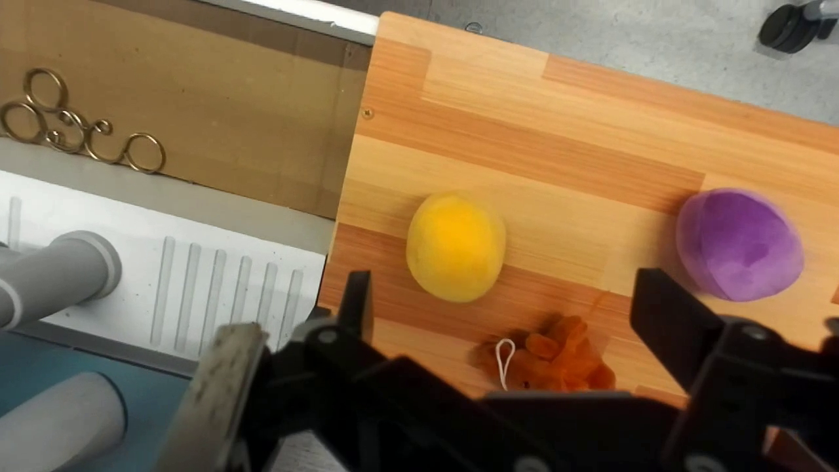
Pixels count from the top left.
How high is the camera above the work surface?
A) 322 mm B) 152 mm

A) 322 mm

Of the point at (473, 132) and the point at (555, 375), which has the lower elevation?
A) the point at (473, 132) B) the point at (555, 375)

A) the point at (473, 132)

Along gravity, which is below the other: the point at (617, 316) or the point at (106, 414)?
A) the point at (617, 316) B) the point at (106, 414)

A) the point at (617, 316)

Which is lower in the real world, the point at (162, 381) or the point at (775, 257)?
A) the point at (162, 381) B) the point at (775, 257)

A) the point at (162, 381)

